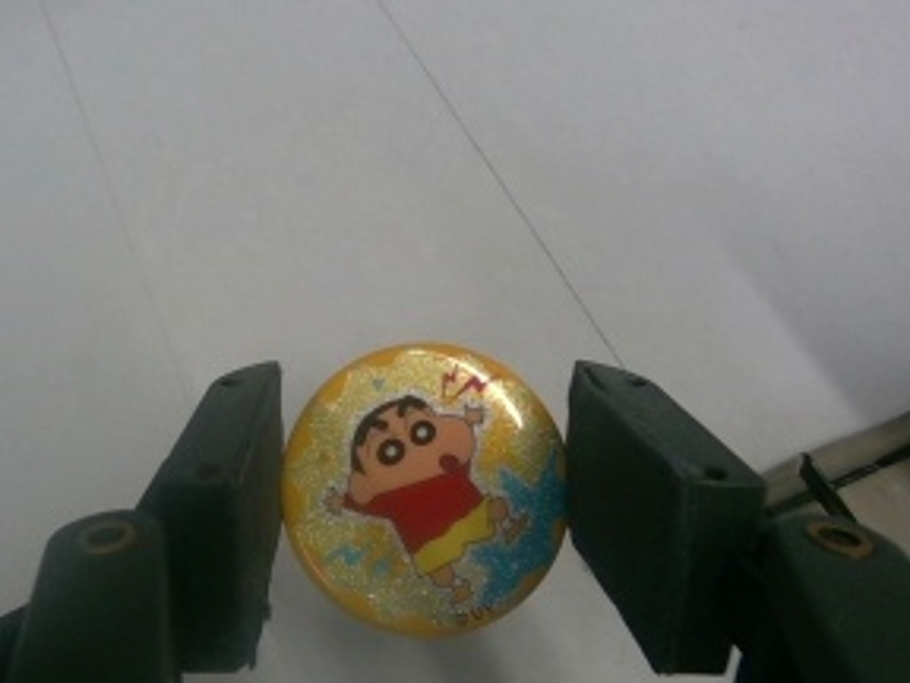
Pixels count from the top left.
### With the gripper opened to 2 cm, will the round cartoon badge at 424,523 fit between the fingers? (yes/no)
no

